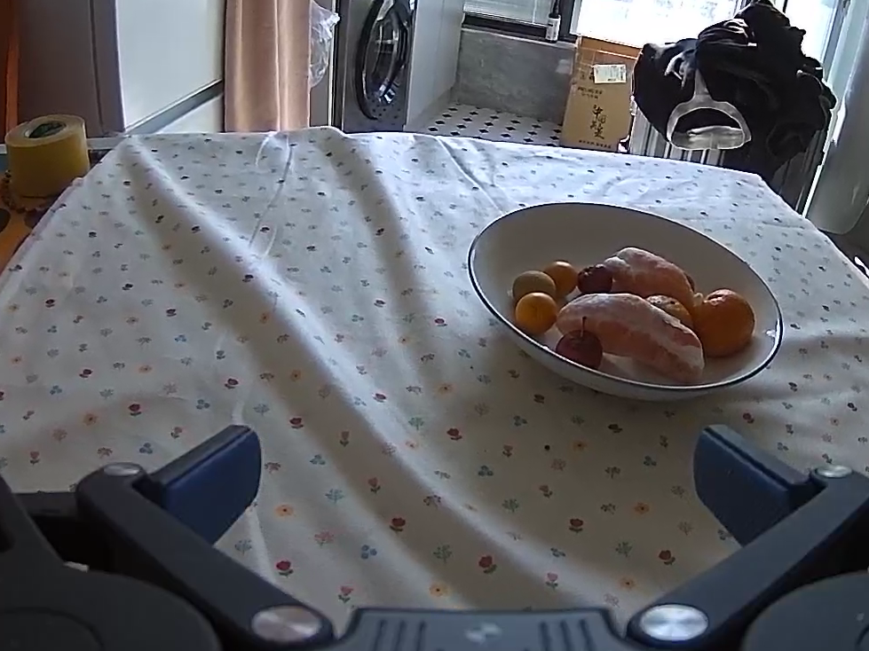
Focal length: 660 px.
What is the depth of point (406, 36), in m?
2.170
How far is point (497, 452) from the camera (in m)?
0.334
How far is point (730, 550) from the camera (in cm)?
29.2
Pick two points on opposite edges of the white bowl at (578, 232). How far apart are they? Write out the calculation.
Physical size ≈ 20.7 cm
Edge pixels: (468, 256), (777, 348)
Apparent size = √((777 − 468)² + (348 − 256)²) = 322 px
